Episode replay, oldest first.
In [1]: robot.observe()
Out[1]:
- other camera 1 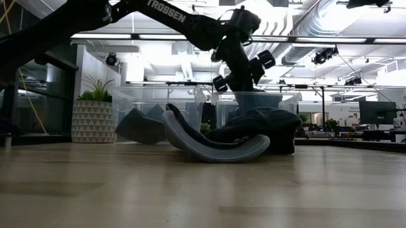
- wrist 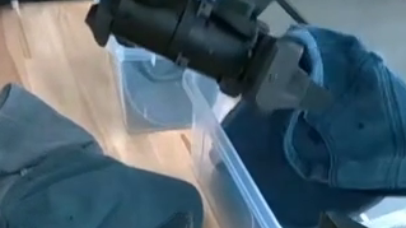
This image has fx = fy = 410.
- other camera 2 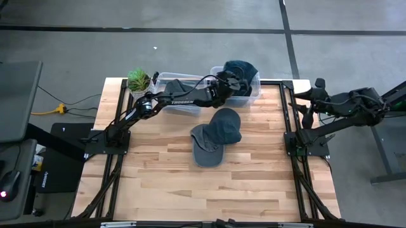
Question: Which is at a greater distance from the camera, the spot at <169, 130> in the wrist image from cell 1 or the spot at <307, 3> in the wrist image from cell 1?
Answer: the spot at <307, 3> in the wrist image from cell 1

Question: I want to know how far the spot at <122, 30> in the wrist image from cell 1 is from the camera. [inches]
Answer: 13.7 inches

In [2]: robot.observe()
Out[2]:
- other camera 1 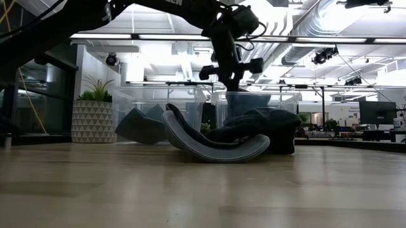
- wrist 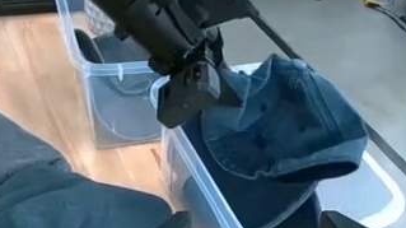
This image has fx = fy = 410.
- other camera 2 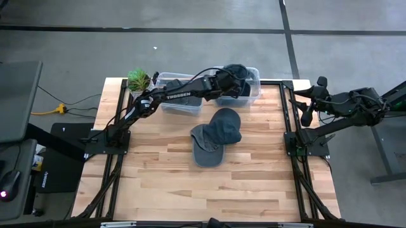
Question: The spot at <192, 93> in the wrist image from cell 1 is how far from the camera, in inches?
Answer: 17.5 inches

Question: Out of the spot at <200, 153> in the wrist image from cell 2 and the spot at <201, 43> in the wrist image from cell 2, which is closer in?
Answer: the spot at <201, 43> in the wrist image from cell 2

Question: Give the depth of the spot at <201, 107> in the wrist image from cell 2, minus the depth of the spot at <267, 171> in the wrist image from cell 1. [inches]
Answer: -3.9 inches

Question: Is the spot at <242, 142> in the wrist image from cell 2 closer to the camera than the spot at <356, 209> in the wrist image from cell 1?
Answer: no

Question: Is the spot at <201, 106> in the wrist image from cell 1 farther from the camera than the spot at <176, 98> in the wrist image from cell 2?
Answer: yes

